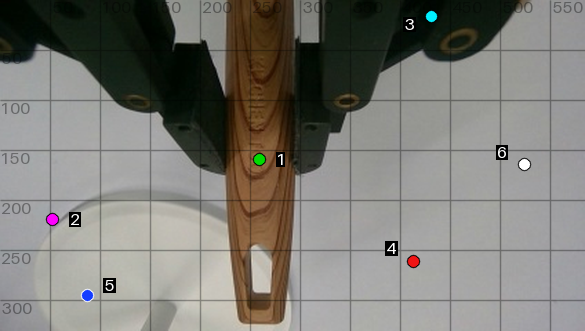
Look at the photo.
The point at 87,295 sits 24.4cm from the camera.
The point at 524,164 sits 19.5cm from the camera.
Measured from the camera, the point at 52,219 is 22.3cm away.
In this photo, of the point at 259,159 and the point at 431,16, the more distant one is the point at 259,159.
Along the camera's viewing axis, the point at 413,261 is 23.0cm out.
